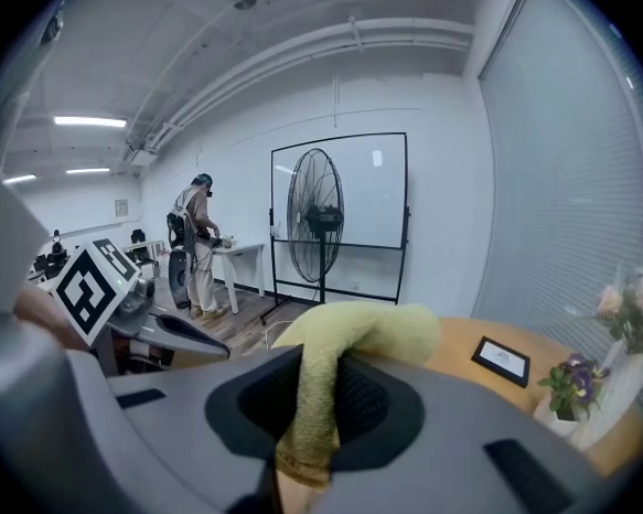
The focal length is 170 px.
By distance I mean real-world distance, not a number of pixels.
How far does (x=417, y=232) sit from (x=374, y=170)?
0.638 metres

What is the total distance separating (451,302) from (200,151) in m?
4.120

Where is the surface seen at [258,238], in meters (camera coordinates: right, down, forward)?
(-0.806, -0.237, 2.052)

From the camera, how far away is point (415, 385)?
50 millimetres

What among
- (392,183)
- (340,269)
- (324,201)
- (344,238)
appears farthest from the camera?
(340,269)

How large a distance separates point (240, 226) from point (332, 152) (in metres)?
1.527

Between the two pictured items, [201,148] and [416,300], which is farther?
[201,148]

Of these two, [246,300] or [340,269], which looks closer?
[340,269]

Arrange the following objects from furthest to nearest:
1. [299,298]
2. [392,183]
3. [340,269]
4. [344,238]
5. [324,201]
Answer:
1. [299,298]
2. [340,269]
3. [344,238]
4. [392,183]
5. [324,201]

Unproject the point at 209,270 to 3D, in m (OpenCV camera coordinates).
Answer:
(-1.210, 0.139, 1.583)

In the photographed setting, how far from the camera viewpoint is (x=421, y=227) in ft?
4.275

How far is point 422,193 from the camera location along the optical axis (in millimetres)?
1258

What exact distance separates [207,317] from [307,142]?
6.847ft

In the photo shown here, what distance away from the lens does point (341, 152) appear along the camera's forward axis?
126.2 cm

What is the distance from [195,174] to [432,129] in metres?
3.443

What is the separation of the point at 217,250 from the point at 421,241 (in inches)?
78.92

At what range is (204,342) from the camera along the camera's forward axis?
6.10 inches

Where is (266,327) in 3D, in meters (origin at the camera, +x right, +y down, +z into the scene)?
(-0.563, 0.710, 1.560)

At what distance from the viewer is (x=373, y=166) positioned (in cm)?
119.3

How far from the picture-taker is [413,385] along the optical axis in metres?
0.050

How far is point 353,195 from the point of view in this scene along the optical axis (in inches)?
50.93

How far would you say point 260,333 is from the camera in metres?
1.458

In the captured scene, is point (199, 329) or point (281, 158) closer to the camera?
point (199, 329)
